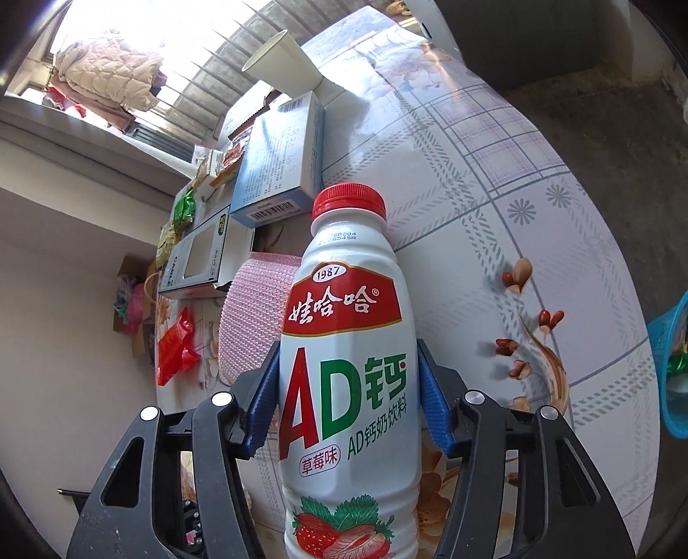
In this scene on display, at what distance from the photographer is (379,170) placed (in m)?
0.169

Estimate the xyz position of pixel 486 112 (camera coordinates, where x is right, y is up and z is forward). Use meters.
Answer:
(0.089, 0.112, 0.129)

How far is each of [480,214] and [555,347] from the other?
0.076 m

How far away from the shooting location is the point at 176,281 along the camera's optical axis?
277 mm

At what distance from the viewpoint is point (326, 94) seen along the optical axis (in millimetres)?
241

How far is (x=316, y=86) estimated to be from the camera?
0.260m

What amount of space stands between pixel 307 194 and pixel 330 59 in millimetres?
266

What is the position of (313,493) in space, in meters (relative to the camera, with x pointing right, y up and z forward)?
(-0.013, -0.074, 0.070)

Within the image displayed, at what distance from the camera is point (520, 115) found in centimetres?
11.8

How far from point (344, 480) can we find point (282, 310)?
3.92 inches

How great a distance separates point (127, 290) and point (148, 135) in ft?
3.038

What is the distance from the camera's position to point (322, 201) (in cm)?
12.9

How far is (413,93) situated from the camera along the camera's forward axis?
16.8cm

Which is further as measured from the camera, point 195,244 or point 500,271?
point 195,244

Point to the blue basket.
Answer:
(671, 370)

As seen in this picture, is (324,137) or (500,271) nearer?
(500,271)

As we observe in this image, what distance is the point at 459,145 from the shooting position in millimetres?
137

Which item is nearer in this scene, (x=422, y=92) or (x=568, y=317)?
(x=568, y=317)
